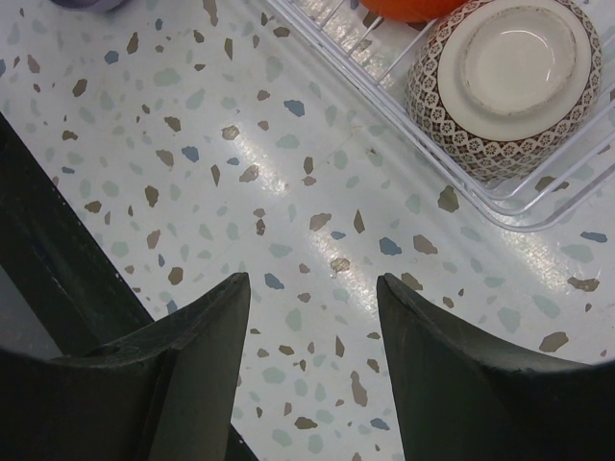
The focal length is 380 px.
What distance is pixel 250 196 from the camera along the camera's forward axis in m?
0.32

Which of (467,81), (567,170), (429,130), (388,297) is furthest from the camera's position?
(567,170)

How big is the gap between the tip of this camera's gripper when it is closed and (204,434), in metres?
0.07

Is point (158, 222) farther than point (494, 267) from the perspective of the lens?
Yes

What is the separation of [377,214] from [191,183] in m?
0.17

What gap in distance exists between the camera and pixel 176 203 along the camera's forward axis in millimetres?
344

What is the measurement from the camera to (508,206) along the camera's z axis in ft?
0.89

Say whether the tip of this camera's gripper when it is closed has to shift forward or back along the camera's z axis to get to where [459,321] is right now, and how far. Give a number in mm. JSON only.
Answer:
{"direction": "back", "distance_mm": 54}

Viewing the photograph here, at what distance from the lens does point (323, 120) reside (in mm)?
301

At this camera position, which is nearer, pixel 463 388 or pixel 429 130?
pixel 463 388

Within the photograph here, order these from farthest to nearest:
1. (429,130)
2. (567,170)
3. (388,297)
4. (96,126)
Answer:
(96,126) → (567,170) → (429,130) → (388,297)

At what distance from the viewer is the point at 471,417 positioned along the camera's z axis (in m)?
0.06

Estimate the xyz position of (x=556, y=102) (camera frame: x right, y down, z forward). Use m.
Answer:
(0.124, -0.069, 0.191)

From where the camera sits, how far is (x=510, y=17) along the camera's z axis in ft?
0.62

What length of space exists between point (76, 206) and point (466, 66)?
36.9cm

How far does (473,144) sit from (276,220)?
166 millimetres

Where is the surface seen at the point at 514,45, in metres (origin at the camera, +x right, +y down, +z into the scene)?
(0.101, -0.097, 0.189)

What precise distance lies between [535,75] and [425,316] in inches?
6.24

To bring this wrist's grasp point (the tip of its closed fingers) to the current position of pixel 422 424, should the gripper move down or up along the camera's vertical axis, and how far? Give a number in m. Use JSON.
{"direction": "down", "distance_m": 0.027}

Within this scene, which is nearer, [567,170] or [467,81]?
[467,81]

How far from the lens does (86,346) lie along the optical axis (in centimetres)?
38.2

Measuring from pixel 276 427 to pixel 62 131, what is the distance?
35.2cm

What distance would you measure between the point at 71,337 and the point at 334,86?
1.175 feet

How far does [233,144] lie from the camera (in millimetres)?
323

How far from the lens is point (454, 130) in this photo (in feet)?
0.71

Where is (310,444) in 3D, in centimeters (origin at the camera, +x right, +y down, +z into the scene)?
(-0.4, 18.4, 33.3)

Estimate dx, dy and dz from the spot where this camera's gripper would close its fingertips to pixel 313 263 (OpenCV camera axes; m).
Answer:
(0.000, 0.005, 0.166)
